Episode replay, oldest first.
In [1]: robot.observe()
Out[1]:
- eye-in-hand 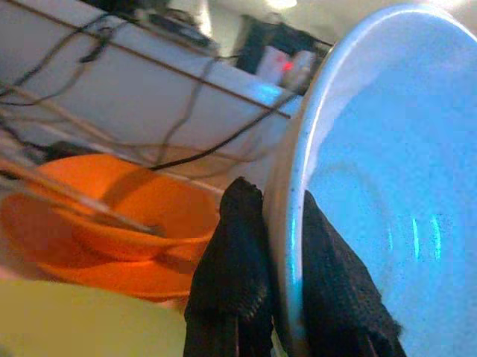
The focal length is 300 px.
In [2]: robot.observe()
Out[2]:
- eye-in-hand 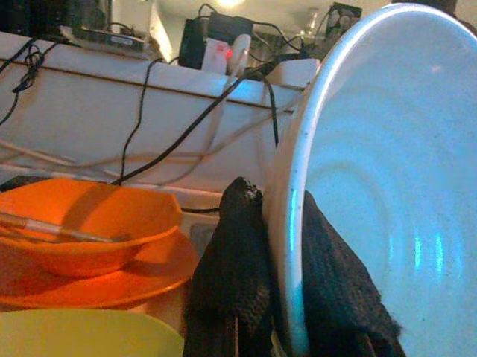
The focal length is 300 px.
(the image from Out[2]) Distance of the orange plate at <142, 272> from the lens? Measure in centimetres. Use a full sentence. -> The z-distance from the camera to the orange plate at <142, 272> is 33.0 cm.
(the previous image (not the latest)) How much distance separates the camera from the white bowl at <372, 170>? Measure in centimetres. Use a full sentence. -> The camera is separated from the white bowl at <372, 170> by 14.5 cm.
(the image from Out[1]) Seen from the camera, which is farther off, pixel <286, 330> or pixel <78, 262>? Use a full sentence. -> Of pixel <286, 330> and pixel <78, 262>, the more remote from the camera is pixel <78, 262>.
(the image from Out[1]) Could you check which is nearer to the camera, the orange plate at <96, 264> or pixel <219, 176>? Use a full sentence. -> Weighing the orange plate at <96, 264> against pixel <219, 176> for camera distance, the nearer is the orange plate at <96, 264>.
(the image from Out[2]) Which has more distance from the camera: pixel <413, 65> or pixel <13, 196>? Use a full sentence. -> Ranking pixel <13, 196> and pixel <413, 65> by depth, the farther comes out as pixel <13, 196>.
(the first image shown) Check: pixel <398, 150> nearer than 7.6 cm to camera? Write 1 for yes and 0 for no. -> 0
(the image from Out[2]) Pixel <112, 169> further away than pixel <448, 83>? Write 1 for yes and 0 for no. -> 1
